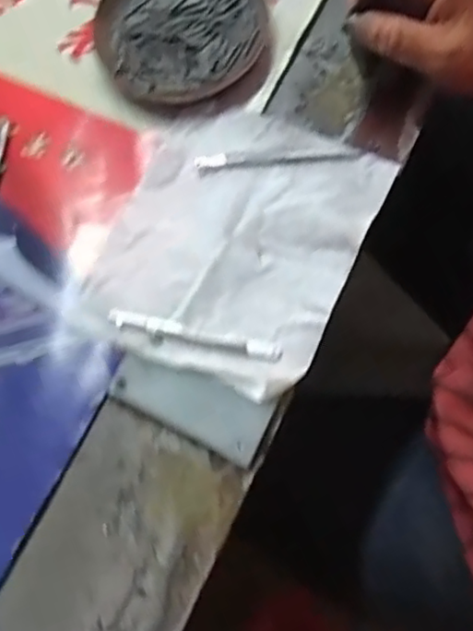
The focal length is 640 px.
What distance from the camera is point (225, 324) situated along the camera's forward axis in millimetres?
383

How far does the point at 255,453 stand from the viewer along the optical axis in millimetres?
360

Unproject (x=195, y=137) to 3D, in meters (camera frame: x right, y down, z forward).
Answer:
(-0.027, -0.115, 0.432)

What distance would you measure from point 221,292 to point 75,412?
0.369 feet

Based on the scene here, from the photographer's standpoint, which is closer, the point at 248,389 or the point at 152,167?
the point at 248,389

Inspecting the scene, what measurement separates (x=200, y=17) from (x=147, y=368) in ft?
0.826

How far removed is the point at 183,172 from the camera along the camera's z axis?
419mm

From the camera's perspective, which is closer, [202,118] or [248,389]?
[248,389]

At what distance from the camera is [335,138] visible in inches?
16.74

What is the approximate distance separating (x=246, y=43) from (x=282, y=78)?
3.3 cm

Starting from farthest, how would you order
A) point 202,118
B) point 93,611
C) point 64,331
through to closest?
point 202,118, point 64,331, point 93,611

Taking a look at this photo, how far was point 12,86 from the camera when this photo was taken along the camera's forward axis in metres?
0.460

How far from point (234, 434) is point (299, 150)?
0.184 metres

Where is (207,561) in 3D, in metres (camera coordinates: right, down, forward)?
(-0.016, 0.135, 0.344)

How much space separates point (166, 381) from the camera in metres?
0.372

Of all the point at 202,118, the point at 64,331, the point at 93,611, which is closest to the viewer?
the point at 93,611

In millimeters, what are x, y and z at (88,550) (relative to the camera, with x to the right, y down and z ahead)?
(-83, 132, 353)

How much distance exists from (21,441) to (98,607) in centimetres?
10.6

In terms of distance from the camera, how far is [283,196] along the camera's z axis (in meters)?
0.404

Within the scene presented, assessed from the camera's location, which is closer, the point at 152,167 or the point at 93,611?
the point at 93,611

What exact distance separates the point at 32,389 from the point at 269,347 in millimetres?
146

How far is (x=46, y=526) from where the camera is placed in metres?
0.356

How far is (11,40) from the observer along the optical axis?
475 millimetres
